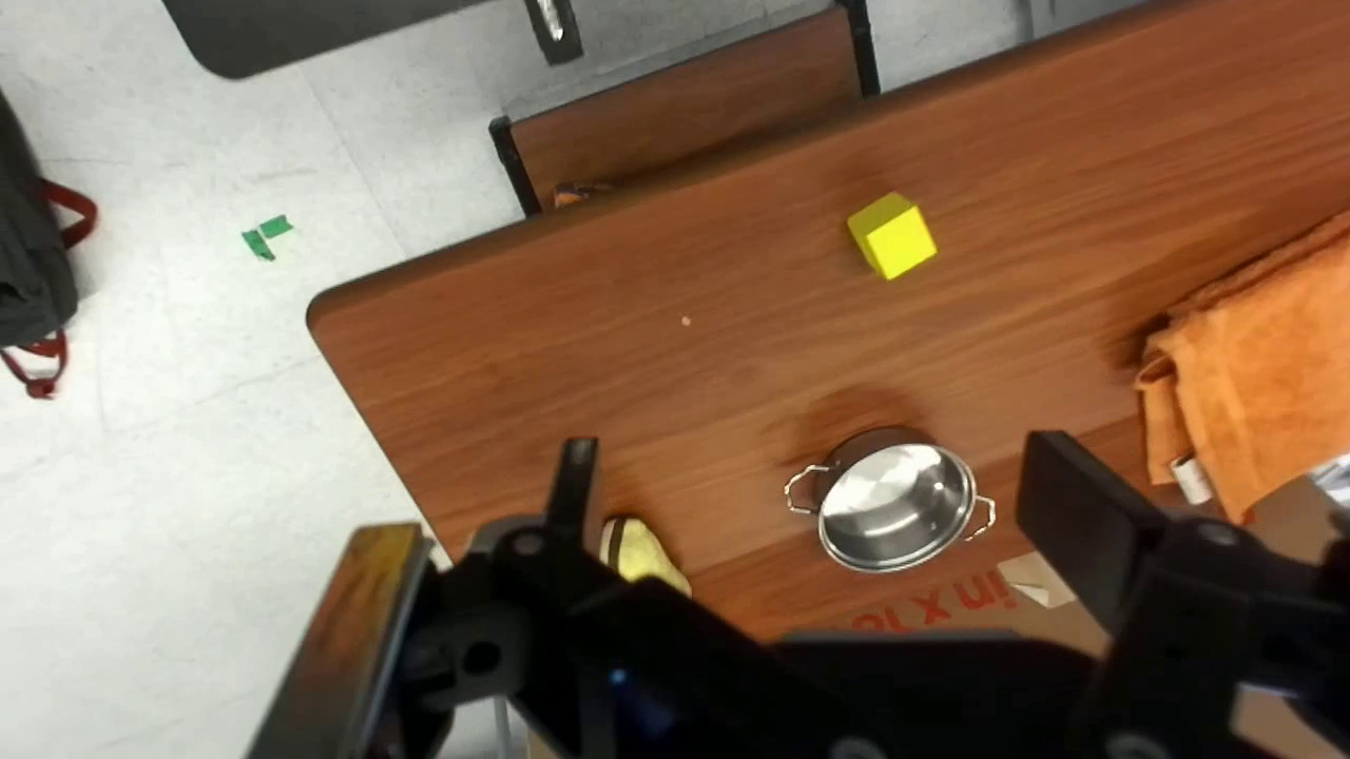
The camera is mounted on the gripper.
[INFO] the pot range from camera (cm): 50
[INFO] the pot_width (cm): 10
